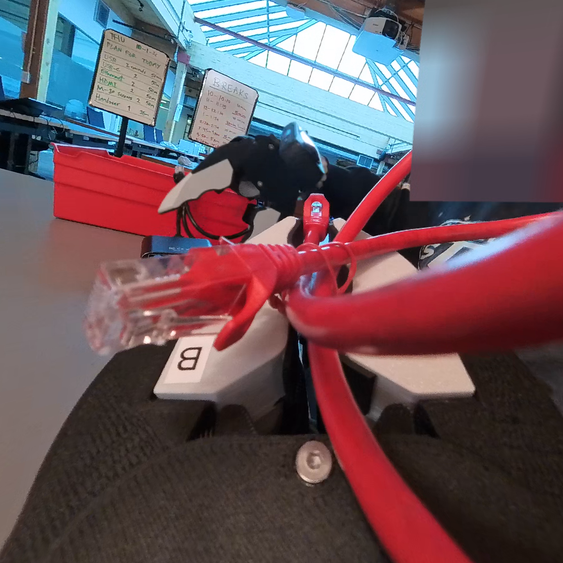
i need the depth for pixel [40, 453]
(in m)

0.164 m.

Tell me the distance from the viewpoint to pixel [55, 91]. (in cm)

499.1 cm.

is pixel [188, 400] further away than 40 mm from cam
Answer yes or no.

Yes.

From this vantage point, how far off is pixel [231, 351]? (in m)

0.076 m.

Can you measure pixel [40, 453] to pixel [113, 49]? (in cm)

164.6 cm.

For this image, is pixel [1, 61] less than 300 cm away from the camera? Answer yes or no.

No.

